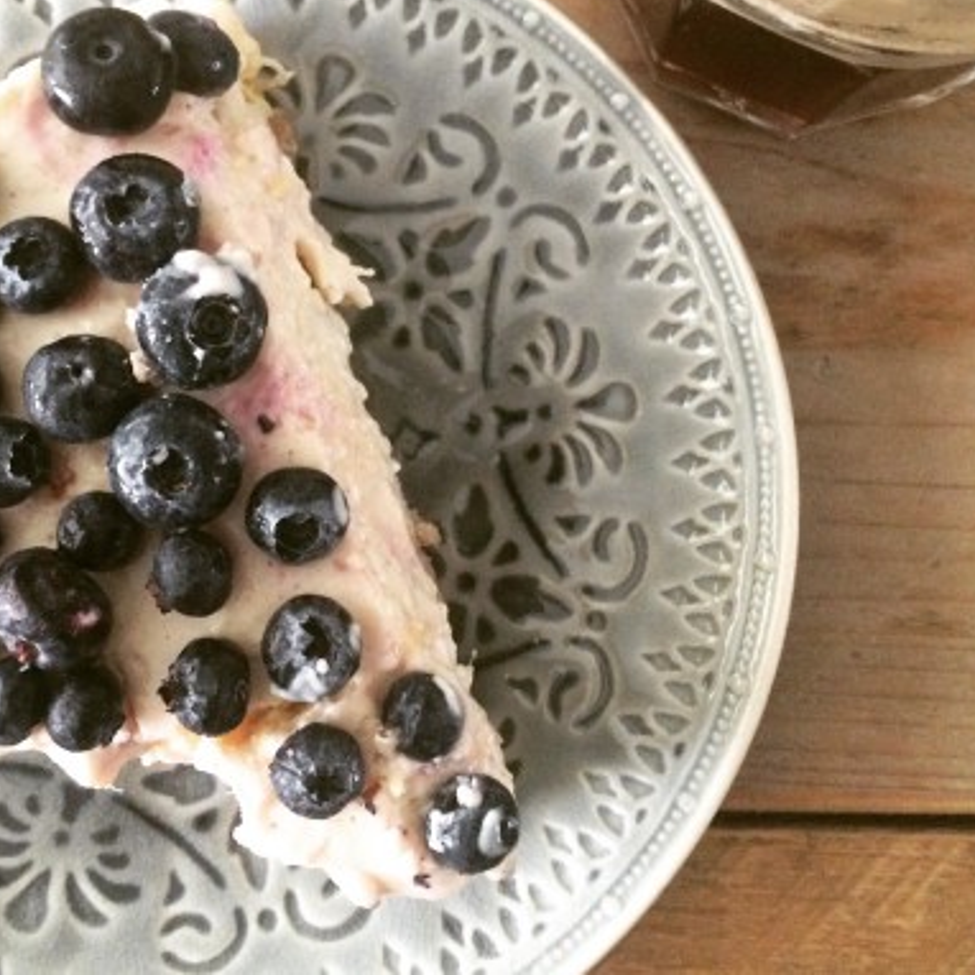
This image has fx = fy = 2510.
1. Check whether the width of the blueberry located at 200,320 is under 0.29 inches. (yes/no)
No
